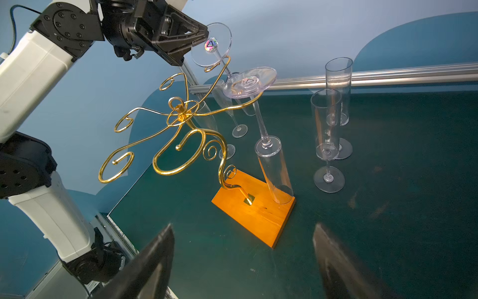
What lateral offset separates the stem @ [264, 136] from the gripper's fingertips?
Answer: 42 mm to the right, approximately.
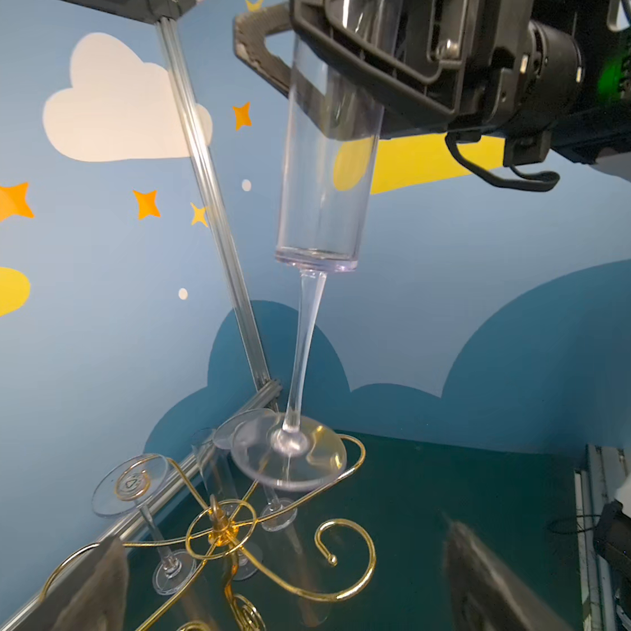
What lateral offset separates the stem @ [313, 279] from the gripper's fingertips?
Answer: 18 mm to the right, approximately.
